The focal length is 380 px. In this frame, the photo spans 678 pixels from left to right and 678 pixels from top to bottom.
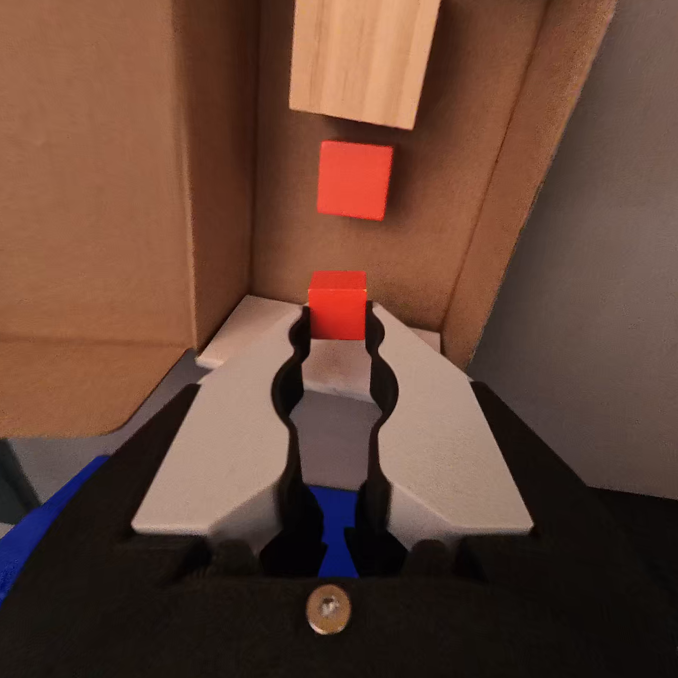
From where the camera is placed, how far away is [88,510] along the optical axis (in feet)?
0.218

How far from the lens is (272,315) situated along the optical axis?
0.182 metres

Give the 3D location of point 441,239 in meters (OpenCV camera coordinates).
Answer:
(0.046, -0.044, 0.170)

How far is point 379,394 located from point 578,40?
0.106 meters

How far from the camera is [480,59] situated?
13.6cm

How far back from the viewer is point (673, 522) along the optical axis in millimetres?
212

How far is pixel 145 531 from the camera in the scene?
0.208ft

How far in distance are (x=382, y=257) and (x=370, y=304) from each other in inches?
1.86

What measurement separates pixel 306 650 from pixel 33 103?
145mm

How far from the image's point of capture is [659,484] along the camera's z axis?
216 mm

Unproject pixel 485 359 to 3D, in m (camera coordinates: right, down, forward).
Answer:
(0.075, 0.010, 0.196)

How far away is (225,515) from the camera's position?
0.213 feet

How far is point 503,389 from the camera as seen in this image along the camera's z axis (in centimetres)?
20.3

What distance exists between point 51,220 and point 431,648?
5.92 inches

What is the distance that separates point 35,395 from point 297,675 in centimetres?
12.3

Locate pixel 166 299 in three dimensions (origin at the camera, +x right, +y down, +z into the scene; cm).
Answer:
(-6.5, -1.5, 14.5)

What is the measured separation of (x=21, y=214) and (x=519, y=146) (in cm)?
16.3

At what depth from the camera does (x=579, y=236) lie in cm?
16.0
